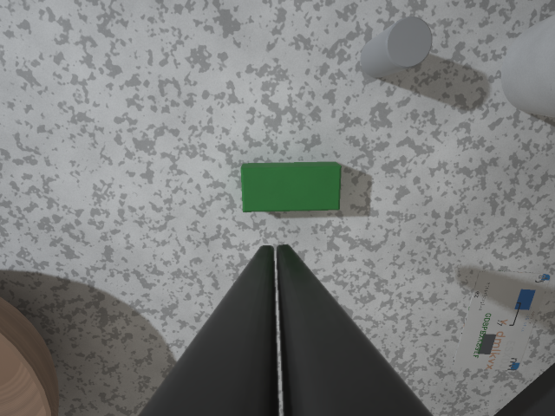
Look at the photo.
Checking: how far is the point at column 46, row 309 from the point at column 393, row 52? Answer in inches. 10.9 inches
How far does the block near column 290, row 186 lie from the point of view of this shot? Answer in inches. 7.6 inches
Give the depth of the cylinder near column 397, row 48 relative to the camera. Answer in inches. 6.0 inches
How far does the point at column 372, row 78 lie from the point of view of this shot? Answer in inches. 7.7 inches
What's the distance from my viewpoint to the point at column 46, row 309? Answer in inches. 9.2 inches
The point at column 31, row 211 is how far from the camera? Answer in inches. 8.4 inches
